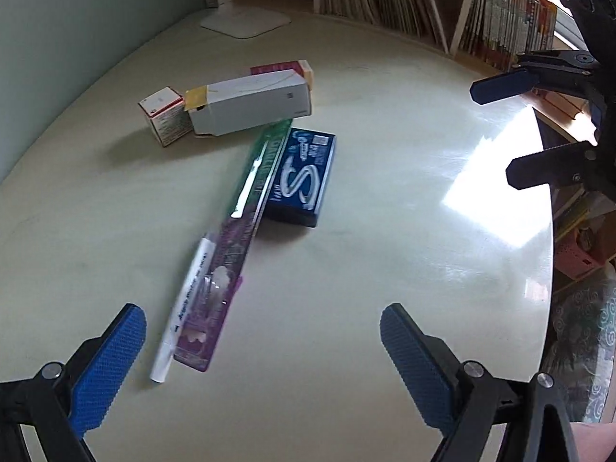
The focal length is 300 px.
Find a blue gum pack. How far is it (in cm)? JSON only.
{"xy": [303, 177], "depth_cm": 22.7}
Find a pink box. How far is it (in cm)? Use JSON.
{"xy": [284, 69], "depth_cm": 29.2}
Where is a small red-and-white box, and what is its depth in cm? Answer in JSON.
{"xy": [164, 116], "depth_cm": 25.8}
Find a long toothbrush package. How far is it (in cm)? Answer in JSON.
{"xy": [236, 247], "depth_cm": 21.2}
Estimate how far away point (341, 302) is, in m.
0.20
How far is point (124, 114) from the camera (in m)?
0.33
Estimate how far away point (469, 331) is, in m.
0.18
